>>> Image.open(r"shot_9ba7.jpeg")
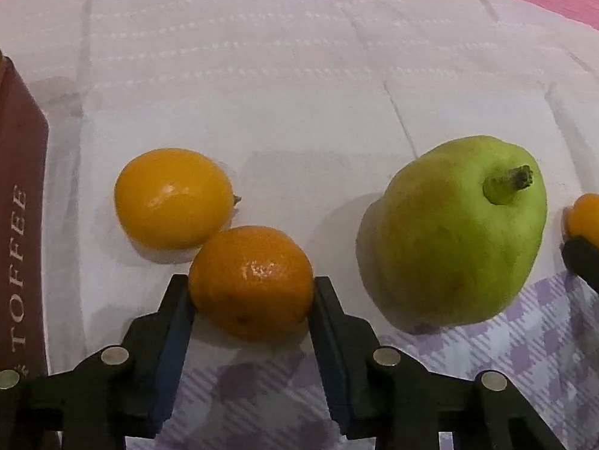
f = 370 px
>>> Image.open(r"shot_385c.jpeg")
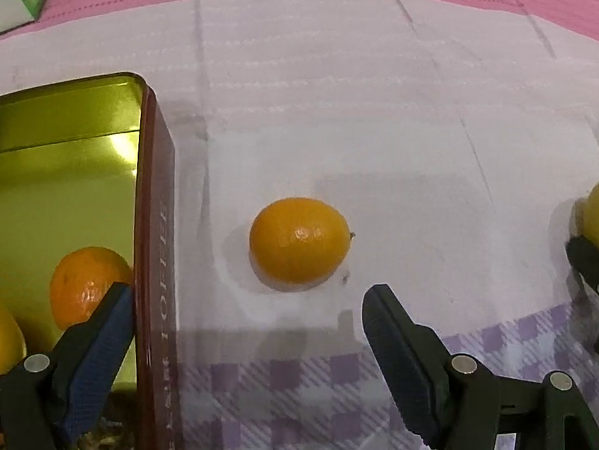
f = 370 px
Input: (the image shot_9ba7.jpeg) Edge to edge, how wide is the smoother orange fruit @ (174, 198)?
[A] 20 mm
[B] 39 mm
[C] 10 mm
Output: [B]
